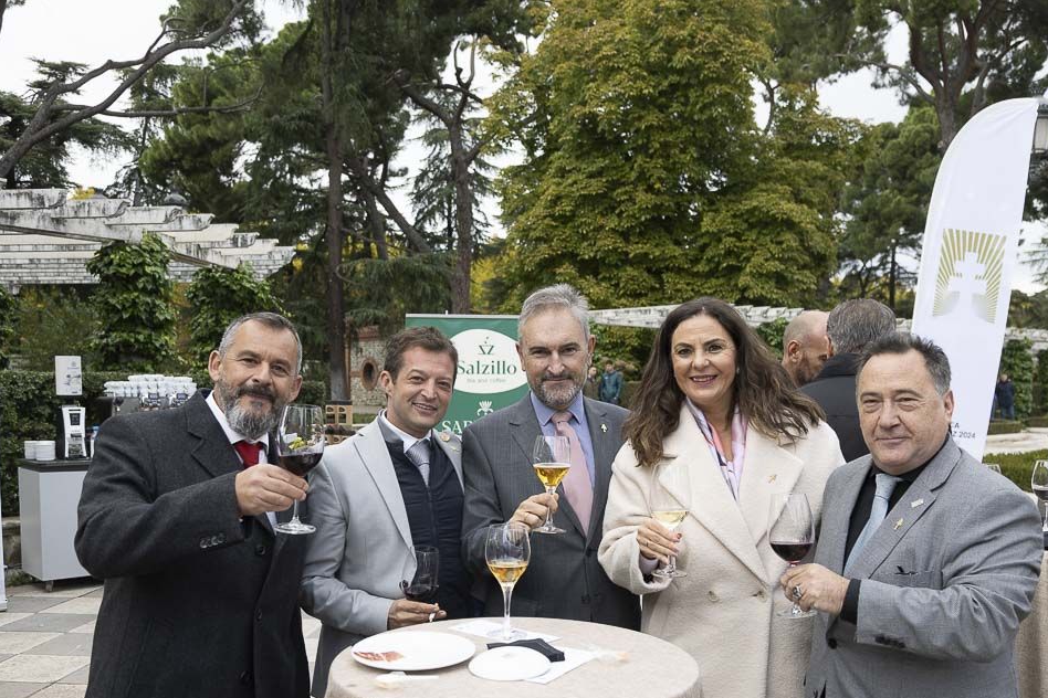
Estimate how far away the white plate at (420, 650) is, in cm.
194.6
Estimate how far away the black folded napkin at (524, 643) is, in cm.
197.7
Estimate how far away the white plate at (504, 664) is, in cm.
185.7
